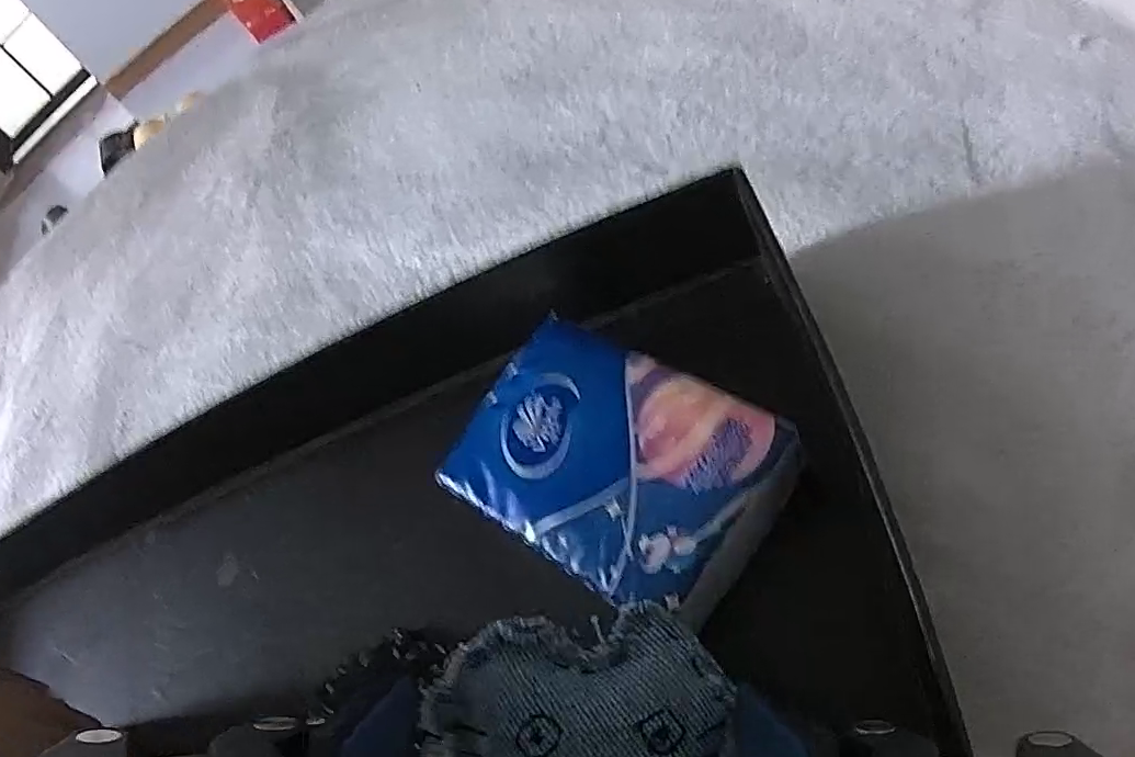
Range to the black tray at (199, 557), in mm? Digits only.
237

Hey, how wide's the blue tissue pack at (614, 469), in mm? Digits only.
46

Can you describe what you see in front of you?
I see a black tray with a shiny blue packet in it, and a frayed denim item with stitched markings at the bottom of my view. The tray is next to a fluffy pale rug. A few small items, including something red, are in the background near a bright window or door.

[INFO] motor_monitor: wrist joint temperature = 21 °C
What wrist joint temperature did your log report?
The log reported 21 °C.

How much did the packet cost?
I can't tell its price.

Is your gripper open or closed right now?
It looks open, with its fingers apart.

